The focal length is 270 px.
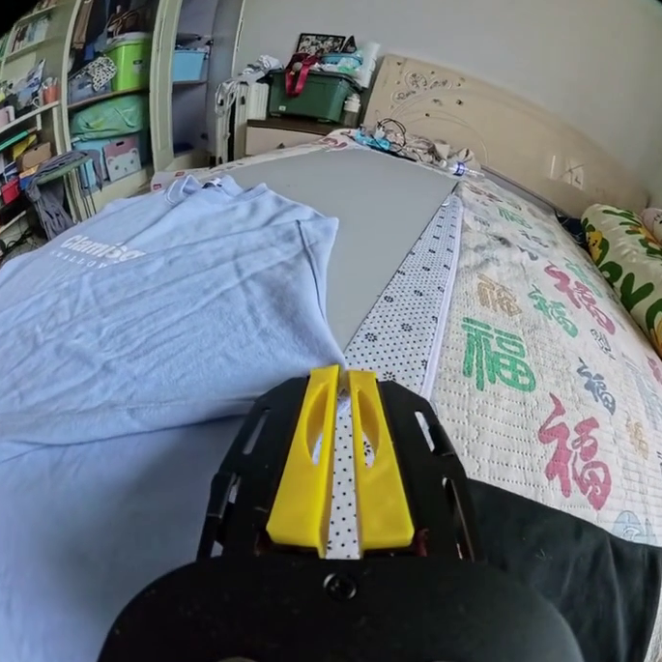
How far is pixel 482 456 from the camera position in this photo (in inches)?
9.59

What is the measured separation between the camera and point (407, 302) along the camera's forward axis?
15.63 inches

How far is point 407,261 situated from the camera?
1.602 ft

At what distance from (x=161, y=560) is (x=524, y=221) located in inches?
63.89

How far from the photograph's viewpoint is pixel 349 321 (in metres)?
0.347

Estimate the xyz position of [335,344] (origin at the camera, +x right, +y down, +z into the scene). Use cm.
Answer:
(0.5, 1.5, 30.5)

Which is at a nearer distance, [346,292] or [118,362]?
[118,362]

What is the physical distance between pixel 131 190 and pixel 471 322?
325.4cm

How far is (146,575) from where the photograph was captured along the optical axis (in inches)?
4.57

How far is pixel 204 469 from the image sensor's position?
185mm

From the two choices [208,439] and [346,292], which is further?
[346,292]

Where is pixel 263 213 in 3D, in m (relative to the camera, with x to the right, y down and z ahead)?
(-0.135, -0.239, 0.523)

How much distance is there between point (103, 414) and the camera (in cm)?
19.5

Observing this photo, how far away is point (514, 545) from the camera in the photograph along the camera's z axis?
5.52 inches

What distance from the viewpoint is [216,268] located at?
36.9 centimetres

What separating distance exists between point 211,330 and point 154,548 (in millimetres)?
219

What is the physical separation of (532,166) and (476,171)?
80.0 centimetres

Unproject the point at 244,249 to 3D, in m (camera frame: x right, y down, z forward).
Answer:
(-0.134, -0.130, 0.415)

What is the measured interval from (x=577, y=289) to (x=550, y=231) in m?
0.780

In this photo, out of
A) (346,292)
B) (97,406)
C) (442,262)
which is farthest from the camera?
(442,262)

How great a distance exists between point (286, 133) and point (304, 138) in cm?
16.0

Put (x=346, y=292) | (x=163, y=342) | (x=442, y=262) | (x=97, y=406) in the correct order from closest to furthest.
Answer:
(x=97, y=406) < (x=163, y=342) < (x=346, y=292) < (x=442, y=262)

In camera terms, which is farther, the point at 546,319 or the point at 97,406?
the point at 546,319
